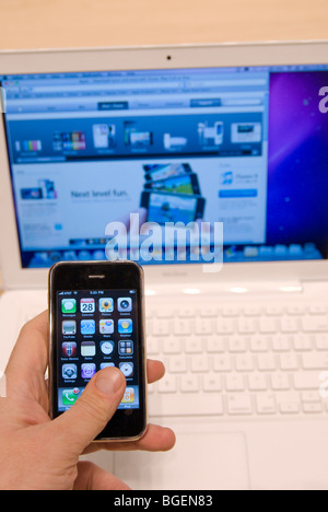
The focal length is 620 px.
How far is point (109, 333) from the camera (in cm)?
39.4
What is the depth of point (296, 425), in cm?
42.6
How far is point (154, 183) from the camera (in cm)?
46.3
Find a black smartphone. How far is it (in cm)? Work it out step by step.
Location: (97, 338)
Endpoints: (89, 262), (110, 439)
Apparent size = √((110 - 89)² + (439 - 262)²) = 178 px
Actual size ≈ 11.3 cm
Depth = focal length × actual size / apparent size = 620 × 11.3 / 178 = 39.4 cm
